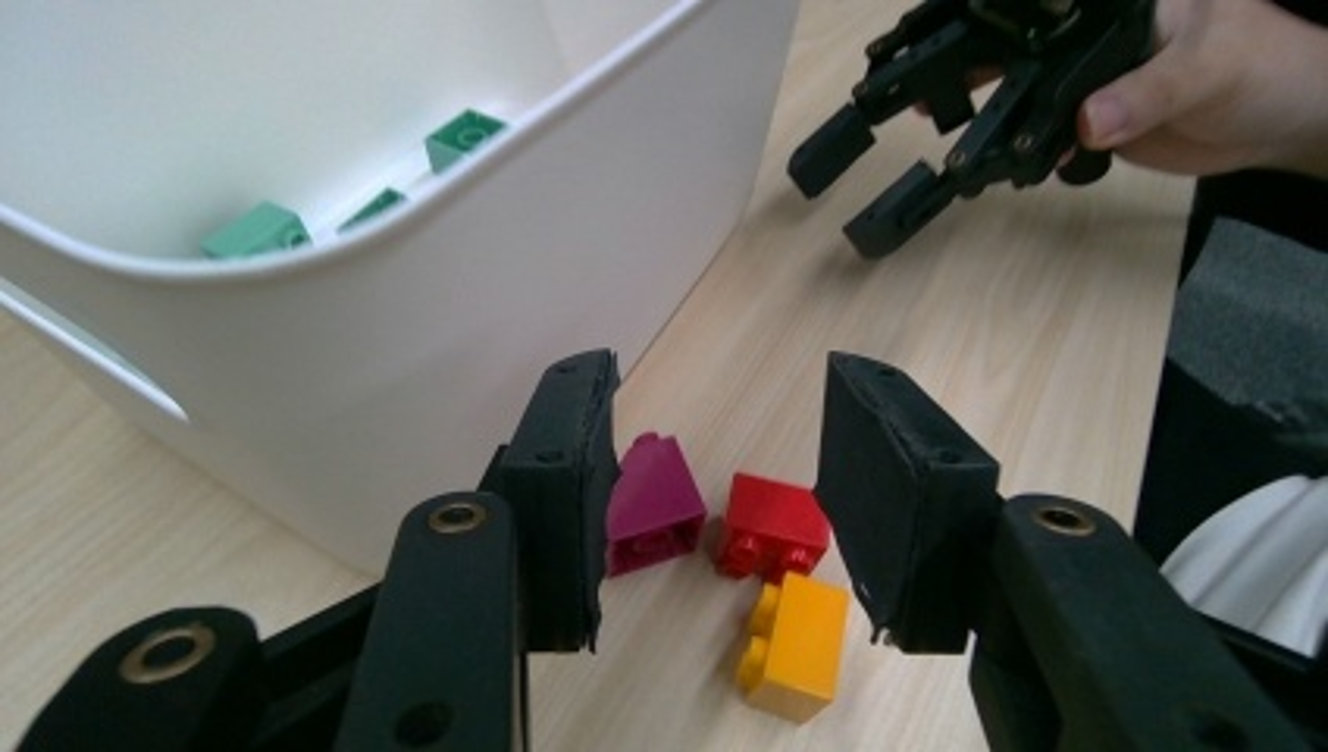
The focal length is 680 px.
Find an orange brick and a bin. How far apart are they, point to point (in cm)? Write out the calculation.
Orange brick: pixel (800, 650), depth ≈ 18.4 cm
Bin: pixel (424, 314), depth ≈ 12.3 cm
Difference in the image plane ≈ 11.7 cm
Depth difference = 18.4 − 12.3 = 6.1 cm
Straight-line distance = √(difference in the image plane² + depth difference²) = √(11.7² + 6.1²) = 13.2 cm
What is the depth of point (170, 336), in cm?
10.8
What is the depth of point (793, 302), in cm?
30.7
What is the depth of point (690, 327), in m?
0.293
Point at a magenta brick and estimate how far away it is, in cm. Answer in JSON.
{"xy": [656, 506], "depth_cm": 20.6}
